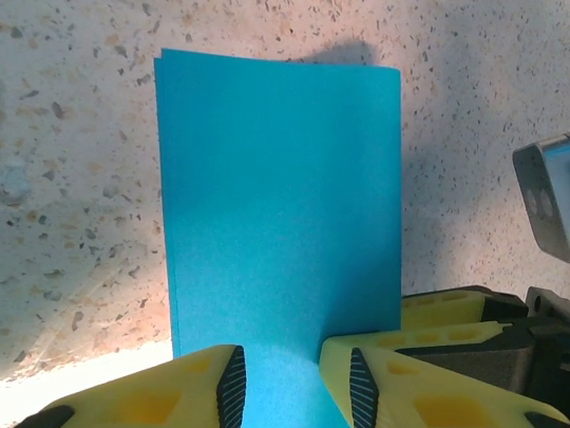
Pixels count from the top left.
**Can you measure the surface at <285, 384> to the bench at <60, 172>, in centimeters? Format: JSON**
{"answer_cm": 10.4}

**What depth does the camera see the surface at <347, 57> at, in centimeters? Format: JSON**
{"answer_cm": 15.2}

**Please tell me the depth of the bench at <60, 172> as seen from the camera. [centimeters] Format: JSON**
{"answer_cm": 9.8}

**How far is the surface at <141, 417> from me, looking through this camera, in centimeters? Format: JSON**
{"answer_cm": 7.1}

